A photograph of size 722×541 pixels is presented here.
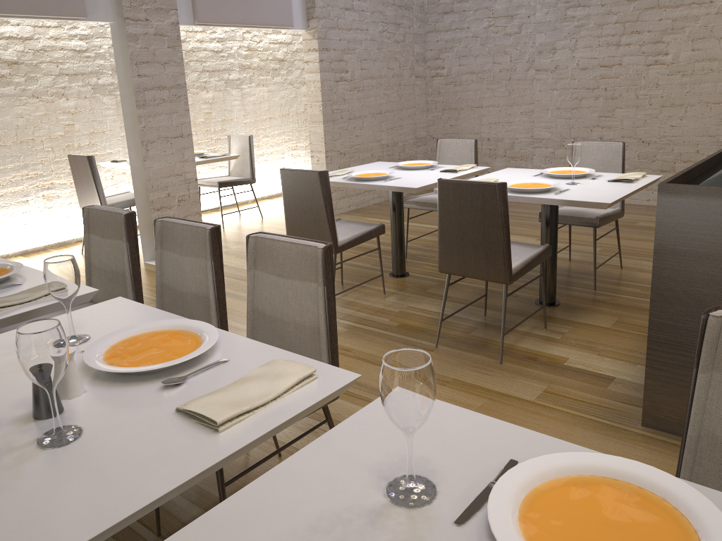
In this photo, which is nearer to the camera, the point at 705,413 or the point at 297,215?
the point at 705,413

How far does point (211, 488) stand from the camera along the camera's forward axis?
2.25 meters

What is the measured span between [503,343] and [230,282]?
228 cm

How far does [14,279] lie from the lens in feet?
7.46

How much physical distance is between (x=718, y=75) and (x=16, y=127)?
21.2ft

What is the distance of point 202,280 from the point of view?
2.36 m

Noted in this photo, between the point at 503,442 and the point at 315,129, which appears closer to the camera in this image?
the point at 503,442

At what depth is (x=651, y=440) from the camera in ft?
7.89

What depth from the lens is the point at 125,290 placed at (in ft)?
8.95

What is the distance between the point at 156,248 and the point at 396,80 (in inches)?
213

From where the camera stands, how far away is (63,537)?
0.93m

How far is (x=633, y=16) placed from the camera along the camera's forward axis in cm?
619

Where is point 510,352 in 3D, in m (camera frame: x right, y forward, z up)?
(0.77, 3.23, -0.56)

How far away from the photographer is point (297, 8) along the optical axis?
6.21m

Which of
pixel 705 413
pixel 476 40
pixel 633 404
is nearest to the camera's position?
pixel 705 413

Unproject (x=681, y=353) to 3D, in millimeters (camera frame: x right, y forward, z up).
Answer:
(1202, 2344, -409)

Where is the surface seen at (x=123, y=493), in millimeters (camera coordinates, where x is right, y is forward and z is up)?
(-389, 1022, -408)

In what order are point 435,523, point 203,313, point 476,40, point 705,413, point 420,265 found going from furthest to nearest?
1. point 476,40
2. point 420,265
3. point 203,313
4. point 705,413
5. point 435,523

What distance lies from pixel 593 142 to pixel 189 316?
10.4 feet

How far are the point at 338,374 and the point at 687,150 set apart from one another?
5902 millimetres

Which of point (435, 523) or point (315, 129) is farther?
point (315, 129)

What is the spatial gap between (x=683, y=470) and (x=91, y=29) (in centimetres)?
626

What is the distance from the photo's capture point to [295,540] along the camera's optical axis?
0.90m
